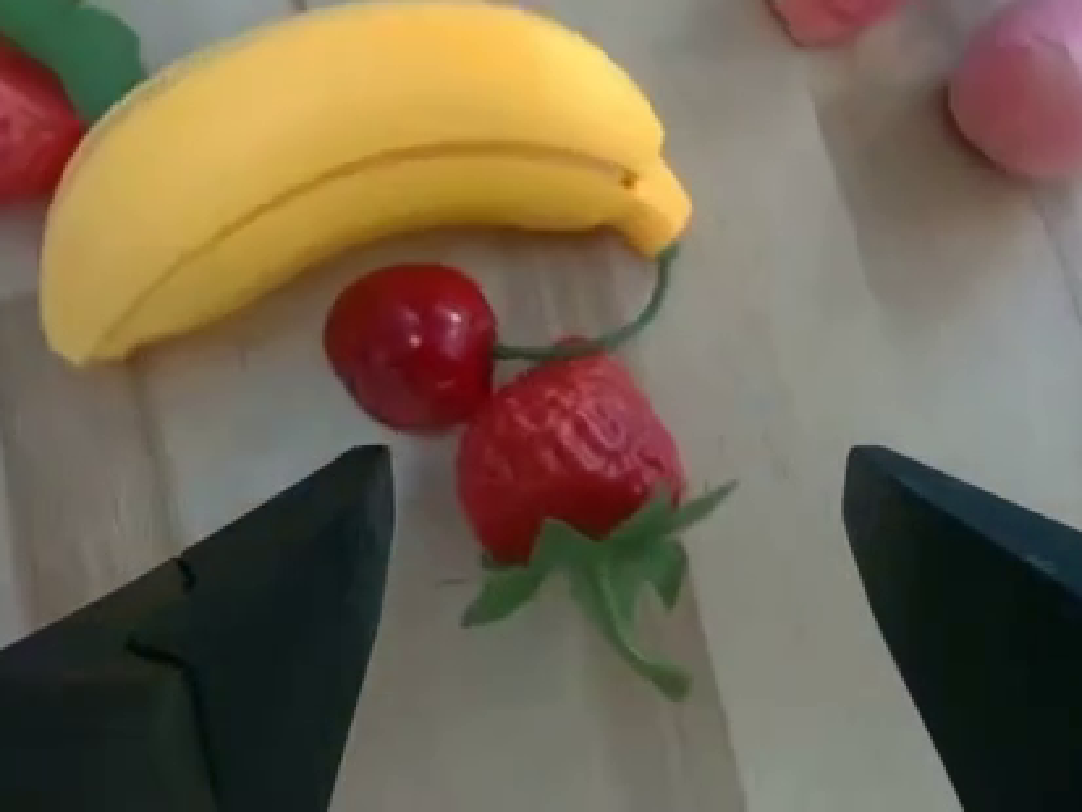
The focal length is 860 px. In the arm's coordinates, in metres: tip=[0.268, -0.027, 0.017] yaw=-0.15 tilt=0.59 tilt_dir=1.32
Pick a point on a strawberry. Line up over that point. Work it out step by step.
Strawberry: pixel (3, 64)
Going straight down, the gripper lands at: (638, 486)
Offset right in the picture: about -0.088 m
Offset up in the picture: about 0.055 m
Picture right, in the arm's axes = (cos(yaw), sin(yaw)) = (cos(-0.15), sin(-0.15)) = (0.989, -0.149)
Picture up, in the arm's axes = (-sin(yaw), cos(yaw)) = (0.149, 0.989)
Move = offset right * picture right + offset up * picture up = -0.088 * (0.989, -0.149) + 0.055 * (0.149, 0.989) = (-0.079, 0.068) m
Target = tip + move = (0.268, -0.027) + (-0.079, 0.068) = (0.189, 0.041) m
Length of the move = sqrt((-0.079)^2 + 0.068^2) = 0.104 m
Lined up to begin with (within 0.02 m)? 0.104 >= 0.02, so no
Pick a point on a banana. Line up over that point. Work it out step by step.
Banana: pixel (394, 116)
Going straight down, the gripper lands at: (638, 486)
Offset right in the picture: about -0.033 m
Offset up in the picture: about 0.048 m
Picture right, in the arm's axes = (cos(yaw), sin(yaw)) = (cos(-0.15), sin(-0.15)) = (0.989, -0.149)
Picture up, in the arm's axes = (-sin(yaw), cos(yaw)) = (0.149, 0.989)
Move = offset right * picture right + offset up * picture up = -0.033 * (0.989, -0.149) + 0.048 * (0.149, 0.989) = (-0.025, 0.052) m
Target = tip + move = (0.268, -0.027) + (-0.025, 0.052) = (0.243, 0.025) m
Length of the move = sqrt((-0.025)^2 + 0.052^2) = 0.058 m
Lined up to begin with (within 0.02 m)? 0.058 >= 0.02, so no
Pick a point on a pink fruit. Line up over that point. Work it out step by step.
Pink fruit: pixel (1057, 87)
Going straight down, the gripper lands at: (638, 486)
Offset right in the picture: about 0.067 m
Offset up in the picture: about 0.062 m
Picture right, in the arm's axes = (cos(yaw), sin(yaw)) = (cos(-0.15), sin(-0.15)) = (0.989, -0.149)
Picture up, in the arm's axes = (-sin(yaw), cos(yaw)) = (0.149, 0.989)
Move = offset right * picture right + offset up * picture up = 0.067 * (0.989, -0.149) + 0.062 * (0.149, 0.989) = (0.076, 0.051) m
Target = tip + move = (0.268, -0.027) + (0.076, 0.051) = (0.344, 0.024) m
Length of the move = sqrt(0.076^2 + 0.051^2) = 0.092 m
Lined up to begin with (within 0.02 m)? 0.092 >= 0.02, so no
